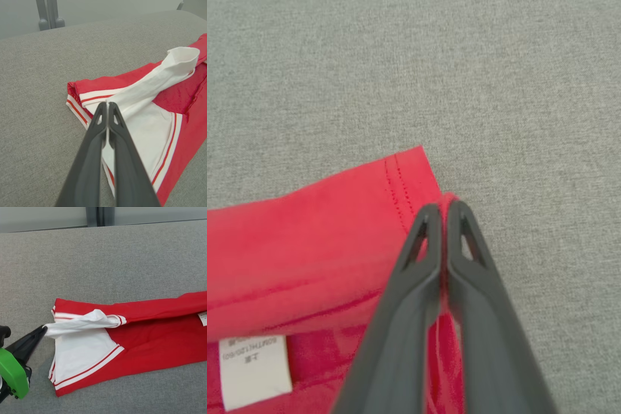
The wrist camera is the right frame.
- How wide do my fingers need to spread to hold the white label near (x=252, y=373)?
(A) 1.1 inches
(B) 2.4 inches
(C) 1.6 inches
(D) 3.4 inches
- (A)
- Distance of the white label near (x=252, y=373) from the lens?
(A) 3.0 inches
(B) 5.8 inches
- (B)
